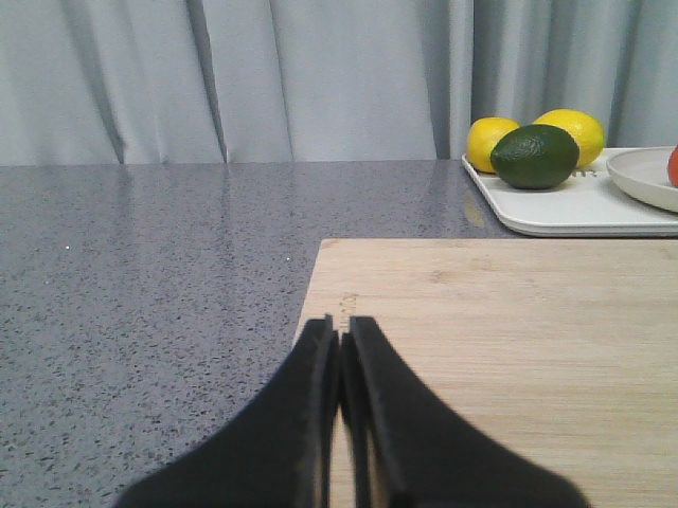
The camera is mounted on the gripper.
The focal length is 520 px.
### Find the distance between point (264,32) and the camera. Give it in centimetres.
62 cm.

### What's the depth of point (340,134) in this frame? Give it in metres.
0.68 m.

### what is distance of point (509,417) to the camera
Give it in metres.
0.21 m.

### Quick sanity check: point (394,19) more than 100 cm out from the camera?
No.

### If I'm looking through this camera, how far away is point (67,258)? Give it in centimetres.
41 cm.

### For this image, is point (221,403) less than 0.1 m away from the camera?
No.

